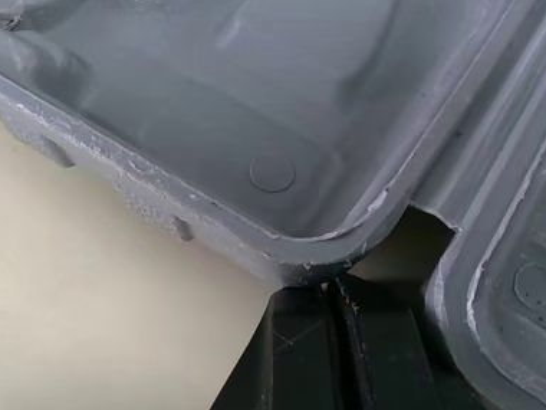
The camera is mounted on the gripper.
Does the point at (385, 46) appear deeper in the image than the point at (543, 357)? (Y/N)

Y

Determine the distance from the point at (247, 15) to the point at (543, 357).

Around 83 mm

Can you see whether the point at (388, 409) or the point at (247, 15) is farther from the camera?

The point at (247, 15)

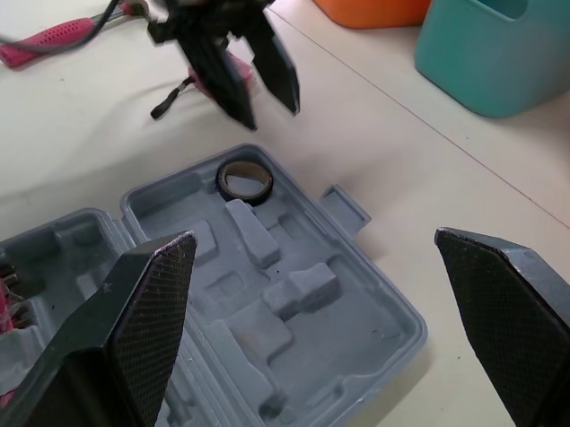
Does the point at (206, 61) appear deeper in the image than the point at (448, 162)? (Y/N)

N

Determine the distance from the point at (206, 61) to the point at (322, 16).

Around 334 mm

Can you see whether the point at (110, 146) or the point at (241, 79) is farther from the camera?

The point at (110, 146)

